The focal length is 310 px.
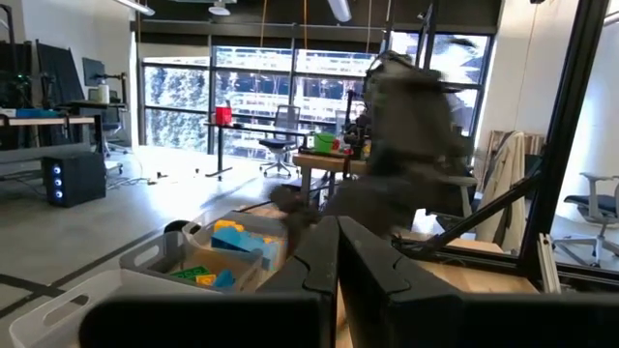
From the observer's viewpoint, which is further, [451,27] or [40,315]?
[451,27]

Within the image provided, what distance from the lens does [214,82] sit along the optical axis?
16.853ft

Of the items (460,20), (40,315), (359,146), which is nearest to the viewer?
(40,315)

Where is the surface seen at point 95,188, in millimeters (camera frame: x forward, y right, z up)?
(3477, -2425, -135)

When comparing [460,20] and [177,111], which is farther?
[177,111]

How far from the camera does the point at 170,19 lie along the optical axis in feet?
16.967

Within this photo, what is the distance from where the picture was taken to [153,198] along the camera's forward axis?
366.6 centimetres

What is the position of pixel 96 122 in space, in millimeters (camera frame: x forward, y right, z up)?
(3699, -2570, 654)

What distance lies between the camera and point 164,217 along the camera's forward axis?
3.161 m

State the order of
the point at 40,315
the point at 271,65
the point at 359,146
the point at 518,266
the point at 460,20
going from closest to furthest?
the point at 40,315, the point at 518,266, the point at 359,146, the point at 460,20, the point at 271,65

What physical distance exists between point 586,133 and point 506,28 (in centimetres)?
151.4

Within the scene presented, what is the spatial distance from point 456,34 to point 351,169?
3.233 m

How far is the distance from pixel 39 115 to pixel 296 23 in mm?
3433

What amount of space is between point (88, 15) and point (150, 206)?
3455 mm

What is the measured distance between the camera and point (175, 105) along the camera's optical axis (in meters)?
5.329

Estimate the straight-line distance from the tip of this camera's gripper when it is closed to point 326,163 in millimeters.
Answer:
1974

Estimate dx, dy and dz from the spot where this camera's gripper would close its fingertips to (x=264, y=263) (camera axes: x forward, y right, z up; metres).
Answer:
(0.464, -0.096, -0.140)

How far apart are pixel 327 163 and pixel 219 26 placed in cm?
408.4

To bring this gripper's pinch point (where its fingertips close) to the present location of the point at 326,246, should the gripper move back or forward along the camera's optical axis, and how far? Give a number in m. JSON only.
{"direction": "back", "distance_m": 0.029}

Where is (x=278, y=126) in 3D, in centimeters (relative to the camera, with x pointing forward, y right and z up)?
(482.4, -51.5, 78.2)

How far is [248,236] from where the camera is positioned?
63.1cm

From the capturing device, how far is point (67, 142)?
12.069 ft

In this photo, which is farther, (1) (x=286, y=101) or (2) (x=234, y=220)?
(1) (x=286, y=101)

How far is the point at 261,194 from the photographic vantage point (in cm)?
413.8

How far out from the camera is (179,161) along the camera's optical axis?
16.917 ft

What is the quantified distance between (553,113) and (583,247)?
328.4 centimetres

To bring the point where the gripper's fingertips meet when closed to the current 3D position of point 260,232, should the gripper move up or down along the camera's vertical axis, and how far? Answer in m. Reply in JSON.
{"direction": "down", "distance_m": 0.112}
